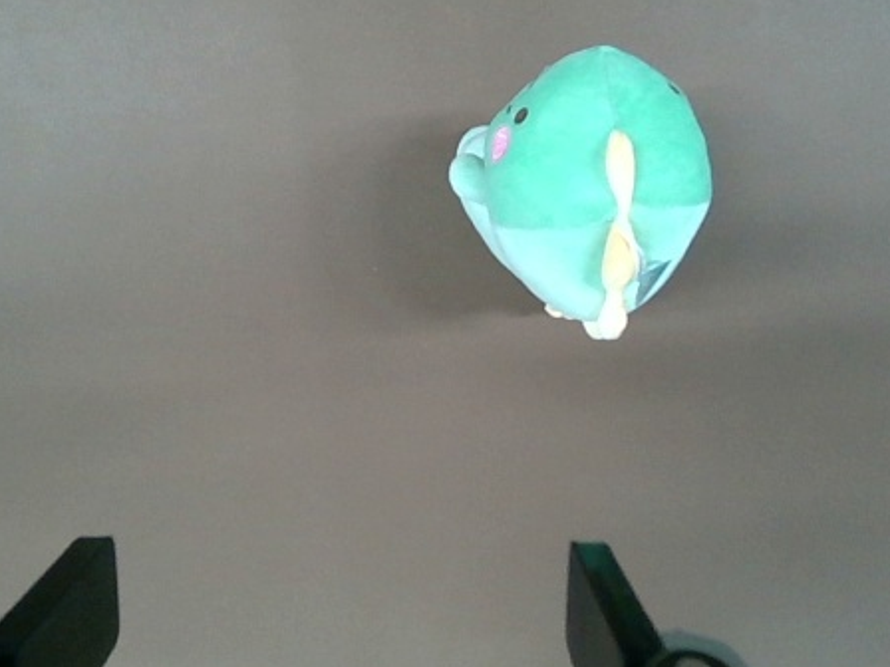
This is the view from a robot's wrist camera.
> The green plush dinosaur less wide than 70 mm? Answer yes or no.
No
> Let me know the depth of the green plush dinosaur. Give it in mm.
Roughly 328 mm from the viewpoint.
